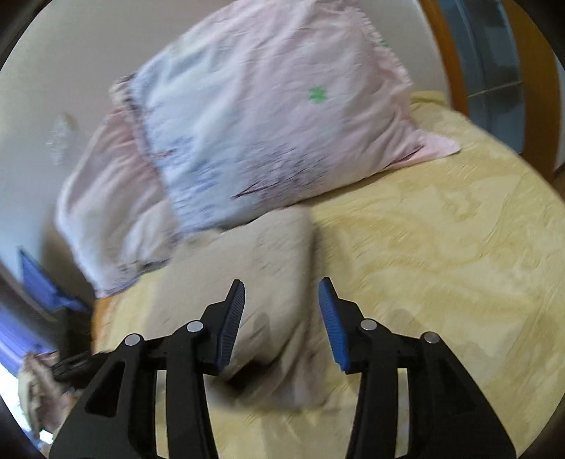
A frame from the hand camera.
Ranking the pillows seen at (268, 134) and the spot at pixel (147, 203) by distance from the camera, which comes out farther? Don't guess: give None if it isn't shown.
spot at pixel (147, 203)

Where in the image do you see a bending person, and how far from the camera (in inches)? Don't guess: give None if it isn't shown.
None

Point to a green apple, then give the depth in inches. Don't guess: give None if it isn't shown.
None

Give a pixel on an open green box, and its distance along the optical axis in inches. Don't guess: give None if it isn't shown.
None

